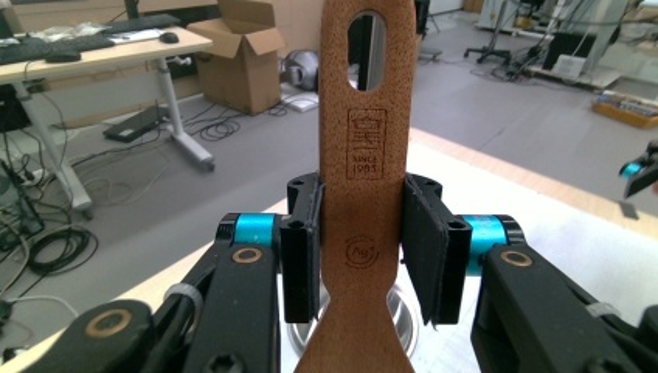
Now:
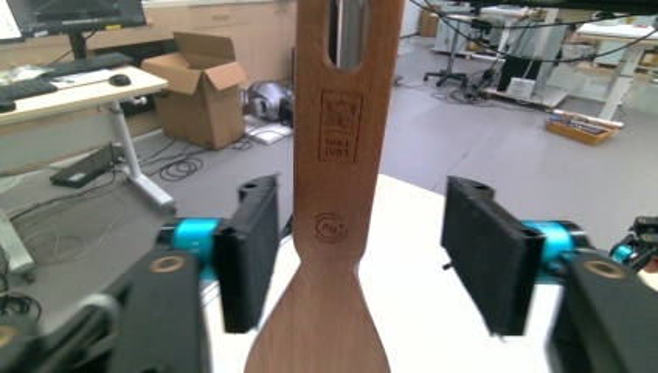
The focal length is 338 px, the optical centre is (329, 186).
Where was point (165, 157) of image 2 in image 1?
[205, 119]
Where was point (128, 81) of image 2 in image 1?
[176, 39]
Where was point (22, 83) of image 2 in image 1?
[84, 37]
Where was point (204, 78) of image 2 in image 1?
[244, 42]
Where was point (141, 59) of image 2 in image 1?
[187, 23]
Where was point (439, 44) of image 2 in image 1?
[484, 19]
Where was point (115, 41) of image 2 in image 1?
[164, 5]
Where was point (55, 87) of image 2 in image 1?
[112, 42]
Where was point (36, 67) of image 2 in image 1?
[96, 24]
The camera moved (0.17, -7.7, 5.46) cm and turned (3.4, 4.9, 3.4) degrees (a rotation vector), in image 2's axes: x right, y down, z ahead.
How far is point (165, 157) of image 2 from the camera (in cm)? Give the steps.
In image 1: (205, 119)
Lens distortion: small
Without the rotation = (205, 119) rotated by (-3.4, -4.9, -3.4) degrees = (169, 146)
Disparity in y = 146 - 157 = -11 px
Pixels from centre = 146 - 186 = -40 px
Depth = (focal length * move down - pixels from centre * move ahead) / disparity = (338 * (-7.7) - (-40) * 5.46) / (-11) = (-2602.6 - (-218.4)) / (-11) = -2384.2 / (-11) = 216.7 cm
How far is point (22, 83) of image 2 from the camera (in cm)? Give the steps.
In image 1: (84, 37)
Lens distortion: small
Without the rotation = (84, 37) rotated by (-3.4, -4.9, -3.4) degrees = (35, 67)
Disparity in y = 67 - 83 = -16 px
Pixels from centre = 67 - 186 = -119 px
Depth = (focal length * move down - pixels from centre * move ahead) / disparity = (338 * (-7.7) - (-119) * 5.46) / (-16) = (-2602.6 - (-649.74)) / (-16) = -1952.86 / (-16) = 122.1 cm
